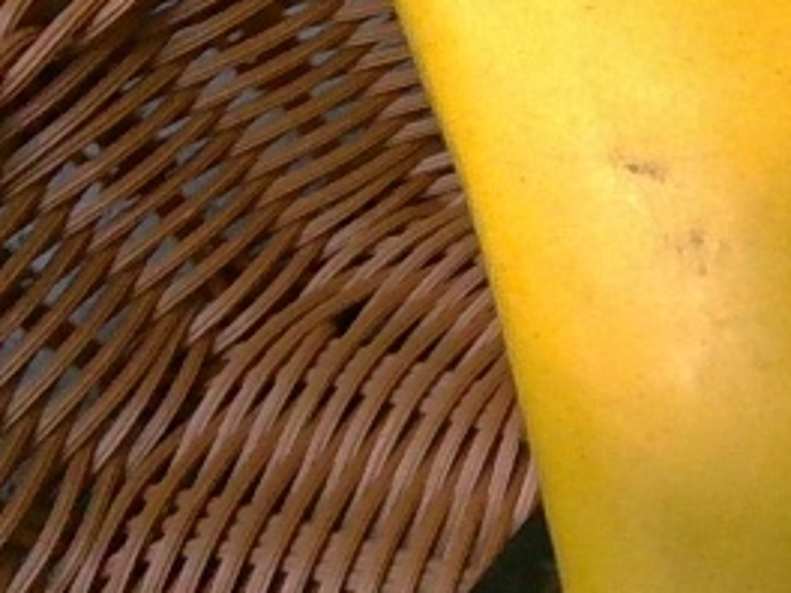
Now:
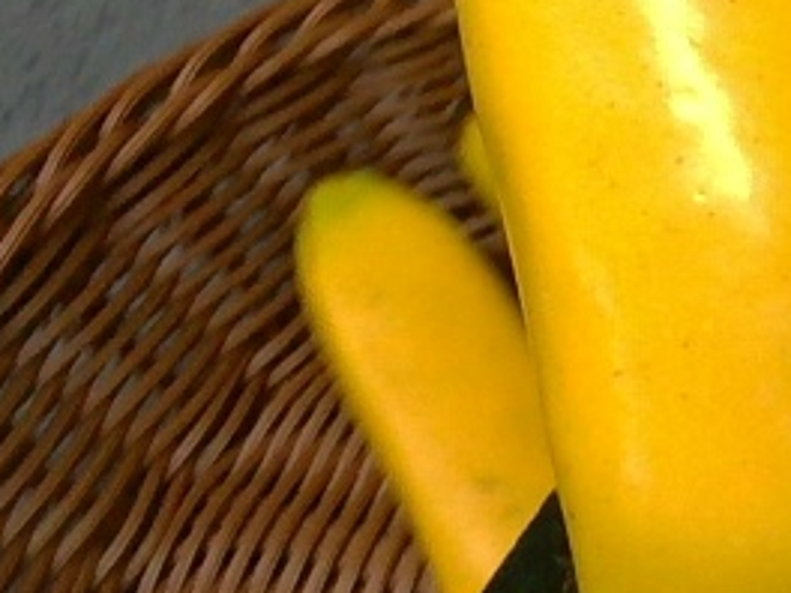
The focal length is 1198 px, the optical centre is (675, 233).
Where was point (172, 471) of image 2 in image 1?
[99, 461]
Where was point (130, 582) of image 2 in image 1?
out of view
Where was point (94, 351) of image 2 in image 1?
out of view
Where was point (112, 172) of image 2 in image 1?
[8, 91]
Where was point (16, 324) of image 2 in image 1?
out of view
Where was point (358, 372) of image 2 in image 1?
moved
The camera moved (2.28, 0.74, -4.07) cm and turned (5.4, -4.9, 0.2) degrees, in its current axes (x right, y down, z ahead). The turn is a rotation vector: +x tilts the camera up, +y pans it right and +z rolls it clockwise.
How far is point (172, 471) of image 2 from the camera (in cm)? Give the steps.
Match in image 1: (99, 461)
Lens distortion: small
With the camera's turn undone = (99, 461) rotated by (-5.4, 4.9, -0.2) degrees = (210, 572)
Disparity in y = 572 - 471 = 101 px
Pixels from centre = 572 - 233 = 339 px
Depth = (focal length * move down - pixels from centre * move ahead) / disparity = (1198 * 0.74 - 339 * (-4.07)) / 101 = (886.52 - (-1379.73)) / 101 = 2266.25 / 101 = 22.4 cm
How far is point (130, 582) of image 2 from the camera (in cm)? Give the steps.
Match in image 1: out of view, so can't triangulate
Depth ≈ 21.6 cm
